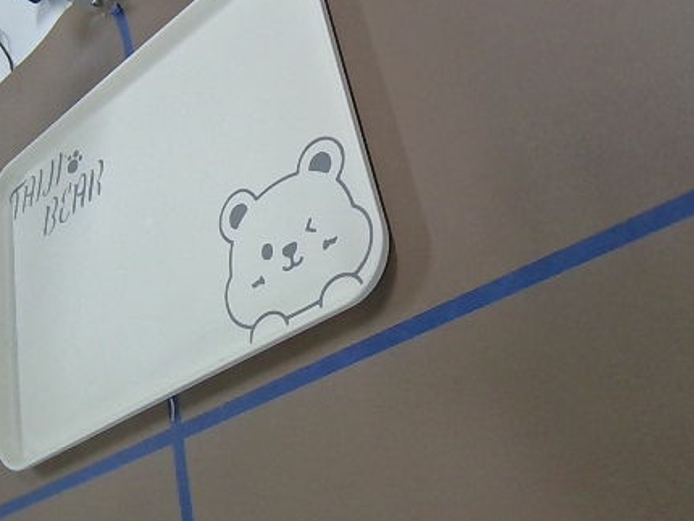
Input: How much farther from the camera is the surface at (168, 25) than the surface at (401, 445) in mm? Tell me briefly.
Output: Estimated 175 mm.
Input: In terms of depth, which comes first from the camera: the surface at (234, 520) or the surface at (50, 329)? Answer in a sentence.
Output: The surface at (234, 520) is the nearer one.
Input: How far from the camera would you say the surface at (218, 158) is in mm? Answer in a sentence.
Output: That's 497 mm.
